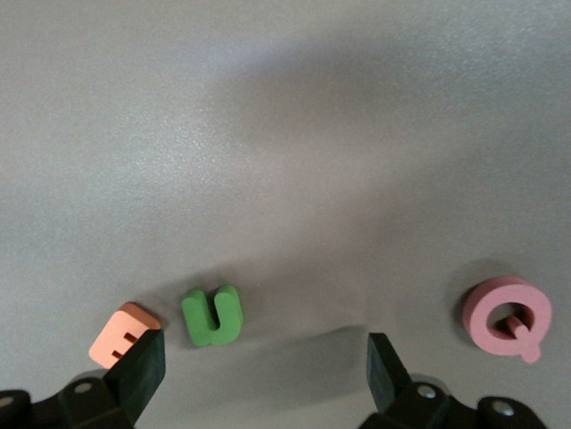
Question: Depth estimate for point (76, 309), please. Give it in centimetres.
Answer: 15.8

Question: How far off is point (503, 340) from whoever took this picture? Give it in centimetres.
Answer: 14.2

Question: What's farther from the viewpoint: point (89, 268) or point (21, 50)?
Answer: point (89, 268)

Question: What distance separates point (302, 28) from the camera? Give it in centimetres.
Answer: 12.4

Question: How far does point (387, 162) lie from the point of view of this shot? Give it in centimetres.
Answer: 13.4

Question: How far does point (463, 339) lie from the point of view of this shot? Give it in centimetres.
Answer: 15.2

